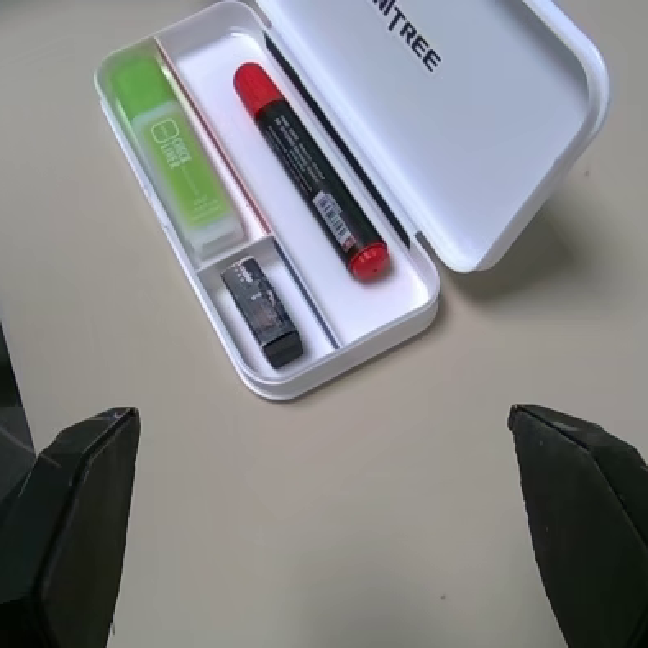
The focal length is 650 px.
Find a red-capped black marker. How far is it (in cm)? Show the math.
Location: (360, 245)
Endpoints: (293, 181), (326, 159)
Size in the image = √((326 - 293)² + (181 - 159)²) = 40 px
Physical size ≈ 1.6 cm
Depth = focal length · physical size / size in the image = 650 · 1.6 / 40 = 26.0 cm
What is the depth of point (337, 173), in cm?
26.8
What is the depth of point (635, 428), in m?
0.23
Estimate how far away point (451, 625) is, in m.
0.21
